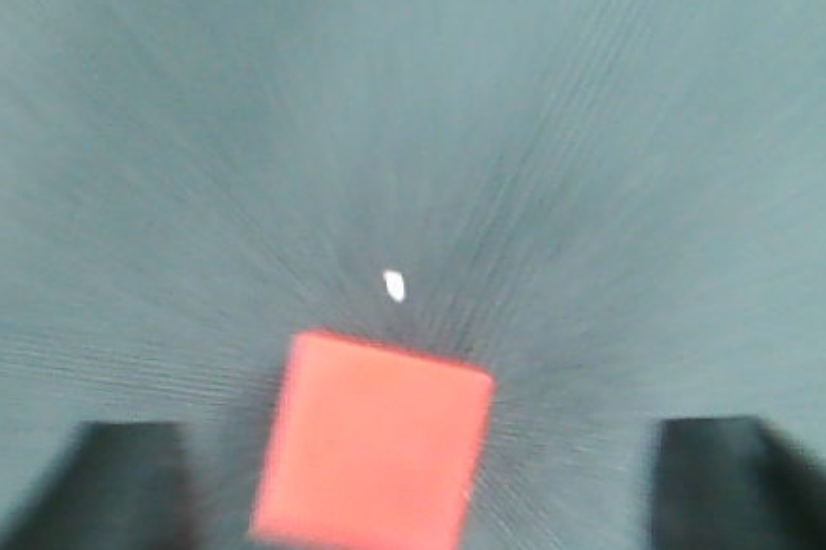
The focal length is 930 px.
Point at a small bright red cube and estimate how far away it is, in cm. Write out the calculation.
Location: (372, 451)
Edges: (274, 432), (471, 476)
Apparent span = √((471 - 274)² + (476 - 432)²) = 202 px
Actual span ≈ 3.9 cm
Depth = focal length · actual span / apparent span = 930 · 3.9 / 202 = 18.0 cm
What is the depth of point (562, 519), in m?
0.209
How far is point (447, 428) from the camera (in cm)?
17.8
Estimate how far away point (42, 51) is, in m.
0.217
